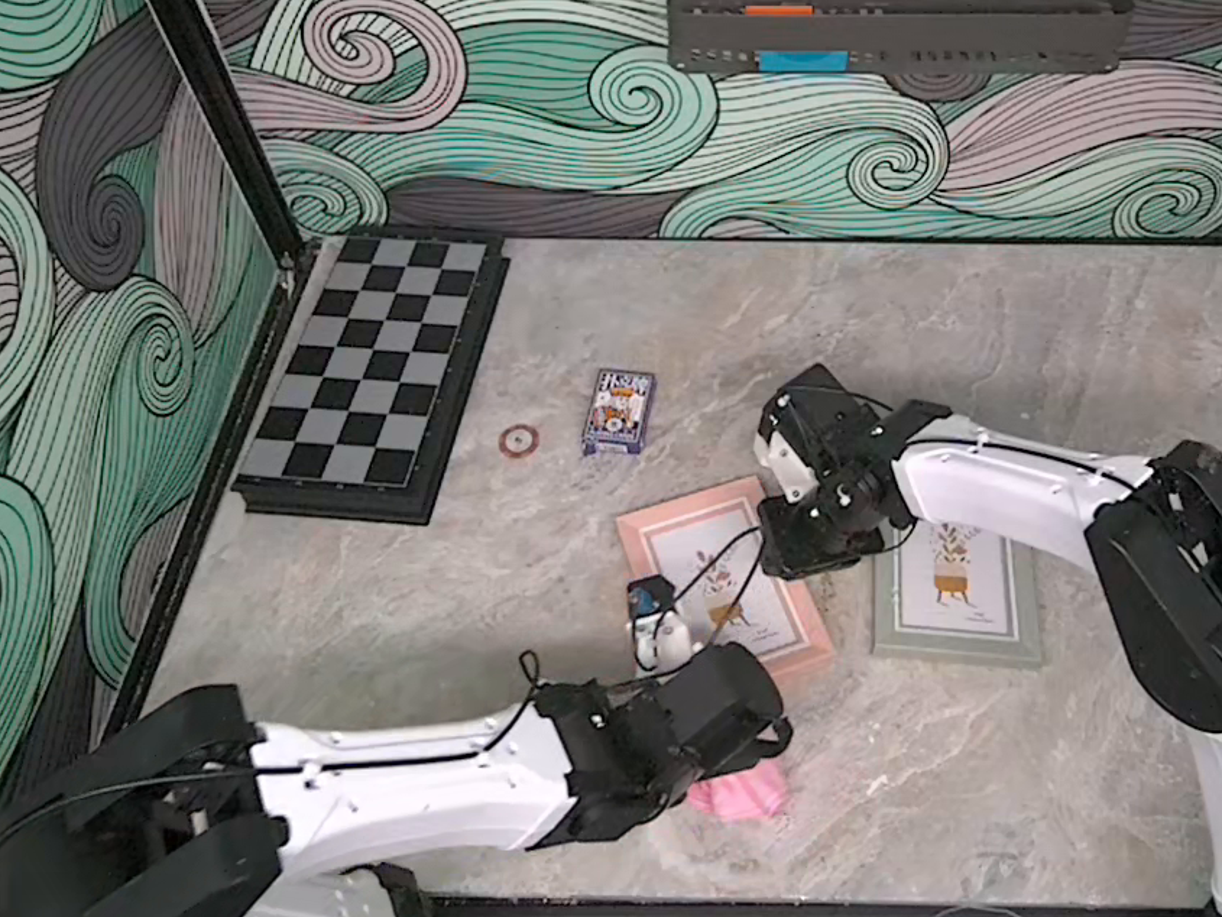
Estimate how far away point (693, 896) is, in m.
0.80
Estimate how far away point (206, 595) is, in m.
0.96
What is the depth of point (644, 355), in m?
1.14
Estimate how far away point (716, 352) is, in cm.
113.6
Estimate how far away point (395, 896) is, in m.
0.66
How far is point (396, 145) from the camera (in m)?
1.16
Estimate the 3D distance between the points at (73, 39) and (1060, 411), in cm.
97.5
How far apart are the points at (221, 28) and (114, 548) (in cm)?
51.6
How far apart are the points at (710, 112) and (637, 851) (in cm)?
72.6
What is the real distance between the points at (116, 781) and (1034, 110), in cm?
101.1
